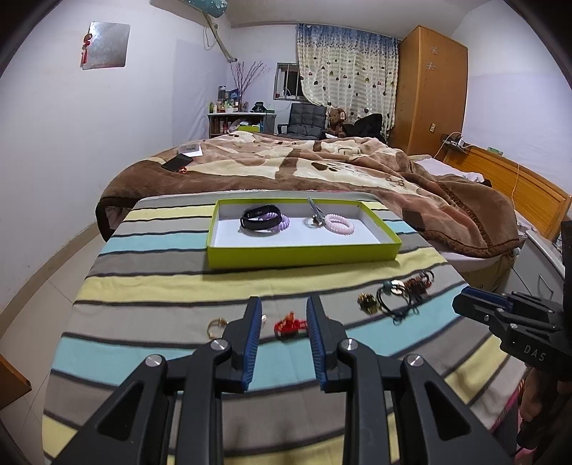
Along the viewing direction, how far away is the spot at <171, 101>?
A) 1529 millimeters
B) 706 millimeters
A)
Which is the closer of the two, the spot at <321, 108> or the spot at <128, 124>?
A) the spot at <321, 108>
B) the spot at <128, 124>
B)
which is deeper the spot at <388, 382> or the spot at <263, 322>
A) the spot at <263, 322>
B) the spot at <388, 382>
A)
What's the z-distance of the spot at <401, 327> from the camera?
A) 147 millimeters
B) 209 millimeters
B)
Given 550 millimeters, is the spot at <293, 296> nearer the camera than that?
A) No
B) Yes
B)
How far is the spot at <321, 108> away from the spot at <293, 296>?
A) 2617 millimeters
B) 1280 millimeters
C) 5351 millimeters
A)
